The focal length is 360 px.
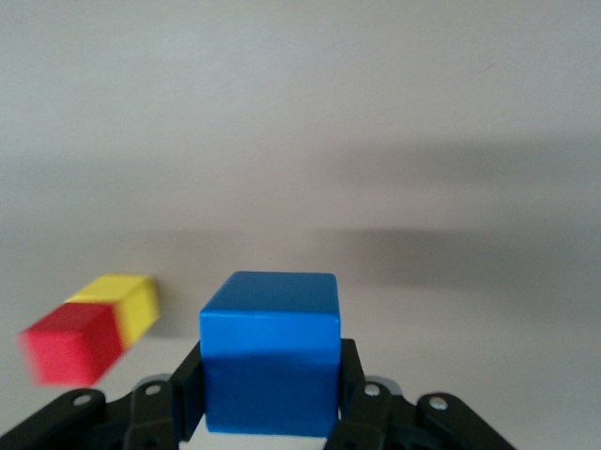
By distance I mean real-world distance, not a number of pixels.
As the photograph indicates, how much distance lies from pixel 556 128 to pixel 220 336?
276mm

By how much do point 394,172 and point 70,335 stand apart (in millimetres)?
272

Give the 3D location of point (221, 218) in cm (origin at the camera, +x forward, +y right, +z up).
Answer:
(32.4, -7.3, 0.7)

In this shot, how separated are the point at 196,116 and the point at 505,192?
0.835 ft

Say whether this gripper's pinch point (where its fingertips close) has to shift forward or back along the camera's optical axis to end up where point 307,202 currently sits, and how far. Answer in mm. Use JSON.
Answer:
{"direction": "forward", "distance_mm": 145}

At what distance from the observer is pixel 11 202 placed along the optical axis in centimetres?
34.6

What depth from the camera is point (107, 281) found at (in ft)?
1.121

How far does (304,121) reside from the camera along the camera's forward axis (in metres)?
0.286

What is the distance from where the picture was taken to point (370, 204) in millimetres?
303

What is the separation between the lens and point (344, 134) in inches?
11.26

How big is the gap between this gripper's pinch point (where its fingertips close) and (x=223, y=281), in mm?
193

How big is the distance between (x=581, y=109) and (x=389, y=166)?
13.9 cm

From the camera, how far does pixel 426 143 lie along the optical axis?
28.0 centimetres

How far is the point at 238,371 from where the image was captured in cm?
13.3

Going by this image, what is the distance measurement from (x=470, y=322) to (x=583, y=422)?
6.15 inches

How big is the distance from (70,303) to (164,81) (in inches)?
7.96

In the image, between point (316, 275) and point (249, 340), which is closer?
point (249, 340)

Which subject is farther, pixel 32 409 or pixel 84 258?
pixel 32 409

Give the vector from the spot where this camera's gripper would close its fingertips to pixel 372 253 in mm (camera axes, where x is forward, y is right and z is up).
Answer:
(153, 71, 36)

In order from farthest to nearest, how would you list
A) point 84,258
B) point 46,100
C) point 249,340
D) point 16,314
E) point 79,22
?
point 16,314 > point 84,258 > point 46,100 > point 79,22 > point 249,340

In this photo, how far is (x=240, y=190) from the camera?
31.3 cm

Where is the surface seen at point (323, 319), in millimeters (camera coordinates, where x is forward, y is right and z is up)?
(129, 7, -33)

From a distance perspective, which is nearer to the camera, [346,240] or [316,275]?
[316,275]

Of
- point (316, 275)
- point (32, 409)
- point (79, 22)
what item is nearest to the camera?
point (316, 275)

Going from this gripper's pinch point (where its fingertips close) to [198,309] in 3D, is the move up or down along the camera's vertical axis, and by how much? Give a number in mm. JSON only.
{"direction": "down", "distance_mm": 23}

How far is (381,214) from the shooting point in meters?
0.304

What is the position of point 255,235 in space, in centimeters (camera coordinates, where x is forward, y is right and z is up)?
(32.5, -4.2, -0.8)
